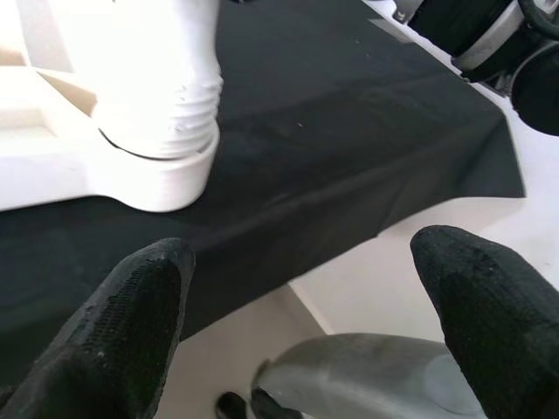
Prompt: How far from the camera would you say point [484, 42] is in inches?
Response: Approximately 8.5 inches

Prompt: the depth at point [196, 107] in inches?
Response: Approximately 6.5 inches

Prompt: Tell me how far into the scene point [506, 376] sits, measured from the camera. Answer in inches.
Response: Approximately 2.5 inches

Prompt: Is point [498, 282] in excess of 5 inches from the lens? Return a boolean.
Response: False

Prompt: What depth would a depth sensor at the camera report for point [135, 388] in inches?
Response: Approximately 2.5 inches

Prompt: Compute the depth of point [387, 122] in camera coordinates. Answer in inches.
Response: Approximately 14.4 inches

